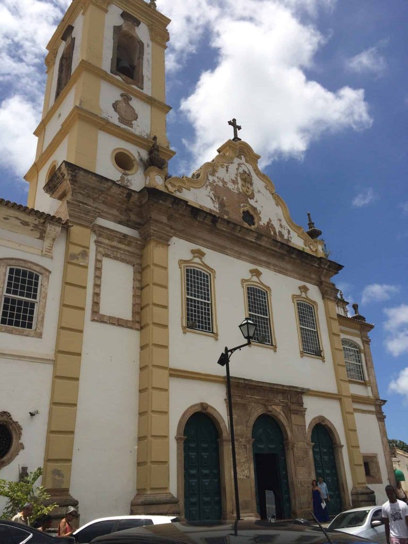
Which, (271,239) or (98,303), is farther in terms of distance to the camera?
(271,239)

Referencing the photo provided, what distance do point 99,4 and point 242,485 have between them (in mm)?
18086

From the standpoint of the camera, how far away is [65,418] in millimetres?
11977

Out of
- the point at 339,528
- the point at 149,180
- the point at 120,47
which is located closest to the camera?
the point at 339,528

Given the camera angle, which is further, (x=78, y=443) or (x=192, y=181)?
(x=192, y=181)

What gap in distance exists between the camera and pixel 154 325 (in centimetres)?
1423

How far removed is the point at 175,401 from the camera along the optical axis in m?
14.1

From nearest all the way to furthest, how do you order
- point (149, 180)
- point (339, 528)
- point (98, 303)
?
1. point (339, 528)
2. point (98, 303)
3. point (149, 180)

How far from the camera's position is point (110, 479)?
12320 mm

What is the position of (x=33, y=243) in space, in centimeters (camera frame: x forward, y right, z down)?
(1327, -458, -76)

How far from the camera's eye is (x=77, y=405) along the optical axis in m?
12.4

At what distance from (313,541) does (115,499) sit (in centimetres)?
1037

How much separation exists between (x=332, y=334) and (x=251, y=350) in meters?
5.02

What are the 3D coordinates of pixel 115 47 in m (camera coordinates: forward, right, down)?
(19.22, -3.46, -8.72)

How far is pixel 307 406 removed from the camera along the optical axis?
17.6 metres

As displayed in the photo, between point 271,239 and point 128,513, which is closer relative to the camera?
point 128,513

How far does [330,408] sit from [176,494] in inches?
304

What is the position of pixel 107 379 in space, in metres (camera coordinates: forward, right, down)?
(13.24, -2.60, 2.87)

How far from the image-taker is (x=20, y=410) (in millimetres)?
11523

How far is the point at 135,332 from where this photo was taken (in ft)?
47.2

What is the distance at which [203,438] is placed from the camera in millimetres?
14539

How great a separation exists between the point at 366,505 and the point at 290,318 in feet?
22.9

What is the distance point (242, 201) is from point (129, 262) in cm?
628
